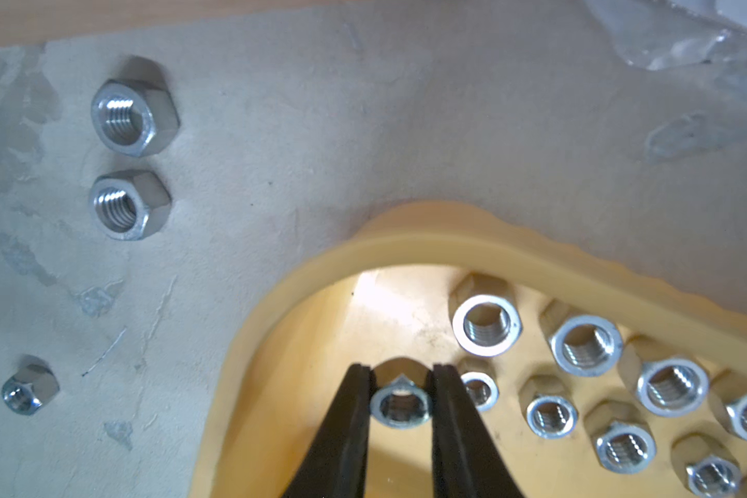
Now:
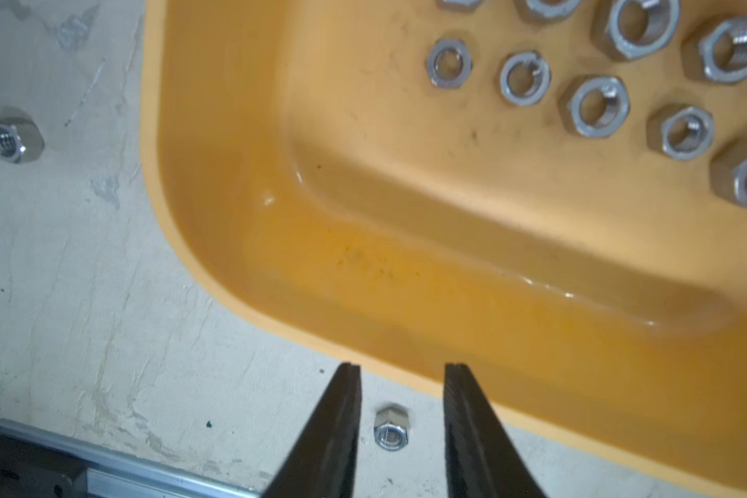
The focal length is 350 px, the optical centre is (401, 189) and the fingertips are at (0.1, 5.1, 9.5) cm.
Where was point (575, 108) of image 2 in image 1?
[603, 447]
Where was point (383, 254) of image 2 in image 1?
out of view
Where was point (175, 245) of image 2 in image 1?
out of view
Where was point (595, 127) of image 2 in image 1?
[623, 465]
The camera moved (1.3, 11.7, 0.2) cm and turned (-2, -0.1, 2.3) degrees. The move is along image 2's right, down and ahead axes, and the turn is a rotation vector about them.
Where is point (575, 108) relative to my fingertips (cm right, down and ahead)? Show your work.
In image 1: (603, 447)
Lens distortion: small
Corrected for the turn = (603, 447) rotated by (2, 0.1, -2.3) degrees = (609, 421)
Shift in y = 421 - 108 = 313 px
Pixels from centre = 421 - 189 = 232 px
Depth = (focal length · move down - pixels from centre · move ahead) / shift = (350 · 11.7 - 232 · 0.2) / 313 = (4095 - 46.4) / 313 = 4048.6 / 313 = 12.9 cm
Right of the camera ≈ 6.4 cm
Down from the camera ≈ -2.8 cm
Offset = (right, down, depth) - fingertips = (6.4, -2.8, 12.9) - (0.1, 5.1, 9.5) = (6.3, -7.9, 3.4) cm
Between the fingers? no
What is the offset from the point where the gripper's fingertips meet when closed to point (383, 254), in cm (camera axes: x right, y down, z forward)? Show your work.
In image 1: out of view, so can't triangulate
Depth ≈ 15.5 cm
Right of the camera ≈ -0.8 cm
Down from the camera ≈ 2.7 cm
Offset = (right, down, depth) - fingertips = (-0.8, 2.7, 15.5) - (0.1, 5.1, 9.5) = (-0.9, -2.4, 6.0) cm
Between the fingers? no
